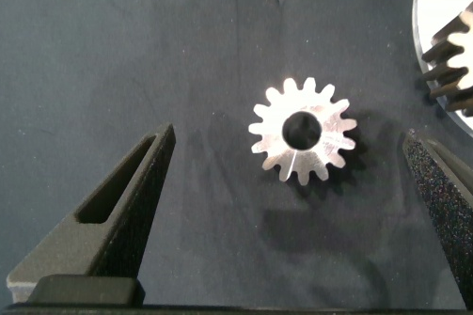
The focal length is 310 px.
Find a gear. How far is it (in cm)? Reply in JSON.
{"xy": [298, 102], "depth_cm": 12.3}
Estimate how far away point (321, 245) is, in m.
0.15
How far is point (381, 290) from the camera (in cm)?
14.4
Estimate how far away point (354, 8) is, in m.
0.14
